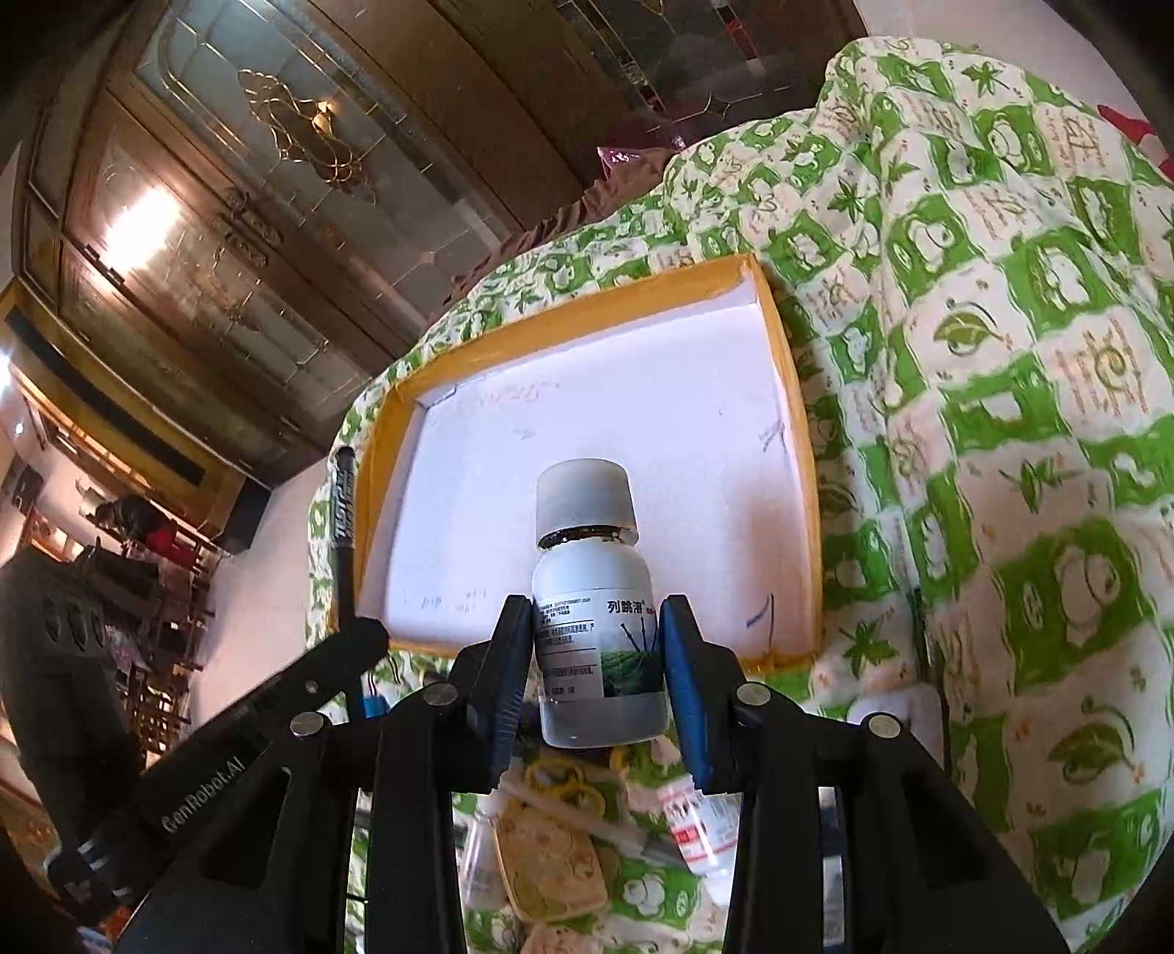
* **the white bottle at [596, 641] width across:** 1.2 inches.
